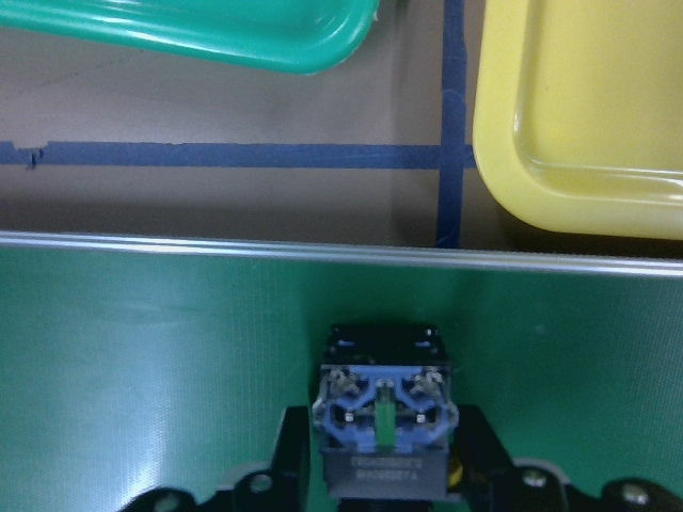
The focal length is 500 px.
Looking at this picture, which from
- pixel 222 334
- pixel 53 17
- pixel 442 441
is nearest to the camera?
pixel 442 441

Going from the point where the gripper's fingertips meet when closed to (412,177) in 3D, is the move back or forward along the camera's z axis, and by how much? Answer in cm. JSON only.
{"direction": "forward", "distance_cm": 5.0}

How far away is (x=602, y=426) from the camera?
15.2cm

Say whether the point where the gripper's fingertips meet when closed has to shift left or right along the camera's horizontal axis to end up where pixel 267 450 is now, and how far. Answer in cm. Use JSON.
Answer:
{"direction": "left", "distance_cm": 3.6}

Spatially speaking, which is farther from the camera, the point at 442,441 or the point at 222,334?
the point at 222,334

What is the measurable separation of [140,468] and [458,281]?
0.389ft

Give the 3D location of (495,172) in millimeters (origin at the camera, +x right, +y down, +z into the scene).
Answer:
(55, -30, 179)

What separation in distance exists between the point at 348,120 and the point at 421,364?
0.12 meters

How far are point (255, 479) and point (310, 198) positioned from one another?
127mm

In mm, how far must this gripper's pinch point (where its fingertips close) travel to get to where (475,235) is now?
96

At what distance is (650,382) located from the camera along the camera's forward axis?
0.15 meters

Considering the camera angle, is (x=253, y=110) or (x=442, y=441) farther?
(x=253, y=110)

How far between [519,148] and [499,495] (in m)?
0.12

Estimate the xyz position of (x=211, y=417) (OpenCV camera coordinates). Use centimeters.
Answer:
(-4.2, 5.1, 15.7)

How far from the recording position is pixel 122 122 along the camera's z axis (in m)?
0.21

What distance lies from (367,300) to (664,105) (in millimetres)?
152

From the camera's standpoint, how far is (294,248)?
15.2 centimetres

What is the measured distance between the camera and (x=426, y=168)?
20.9cm

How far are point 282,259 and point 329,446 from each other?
0.05 metres

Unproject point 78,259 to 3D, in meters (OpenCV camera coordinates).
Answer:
(-0.080, 0.001, 0.150)

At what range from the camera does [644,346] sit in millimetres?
147

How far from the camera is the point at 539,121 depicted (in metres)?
0.20

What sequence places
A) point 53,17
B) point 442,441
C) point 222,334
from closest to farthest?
point 442,441, point 222,334, point 53,17

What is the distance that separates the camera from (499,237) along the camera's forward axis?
0.696 ft

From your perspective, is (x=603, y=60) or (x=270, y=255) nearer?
(x=270, y=255)

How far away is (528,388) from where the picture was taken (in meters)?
0.15

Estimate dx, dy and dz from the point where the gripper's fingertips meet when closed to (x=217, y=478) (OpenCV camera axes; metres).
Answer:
(-0.053, 0.014, 0.000)
